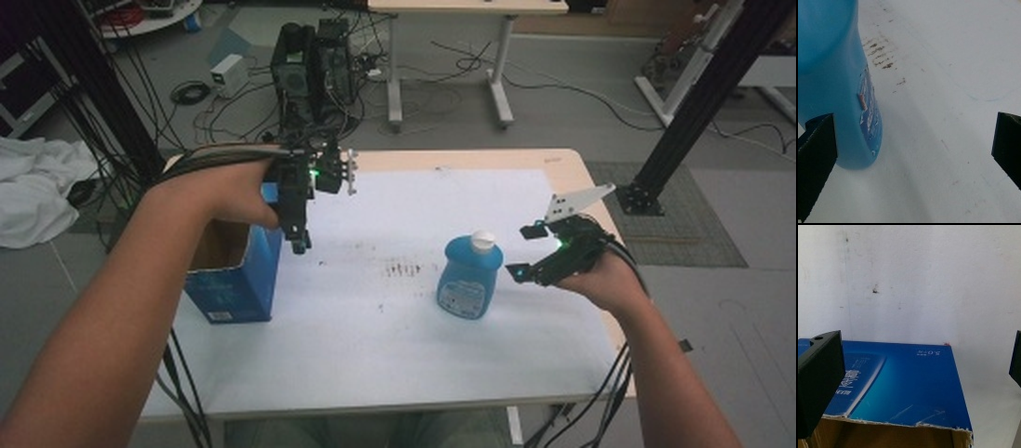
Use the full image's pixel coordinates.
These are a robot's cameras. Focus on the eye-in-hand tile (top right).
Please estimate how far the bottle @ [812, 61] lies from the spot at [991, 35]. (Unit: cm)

It comes to 29.7 cm.

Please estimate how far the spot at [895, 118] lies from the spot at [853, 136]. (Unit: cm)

It comes to 8.8 cm.

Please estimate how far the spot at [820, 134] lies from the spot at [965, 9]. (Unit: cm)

It comes to 34.5 cm.

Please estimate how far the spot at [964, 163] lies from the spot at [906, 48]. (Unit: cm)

It comes to 17.9 cm.

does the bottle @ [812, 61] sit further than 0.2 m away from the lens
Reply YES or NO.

NO.

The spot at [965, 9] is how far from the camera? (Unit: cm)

The camera is 34.7 cm from the spot at [965, 9].

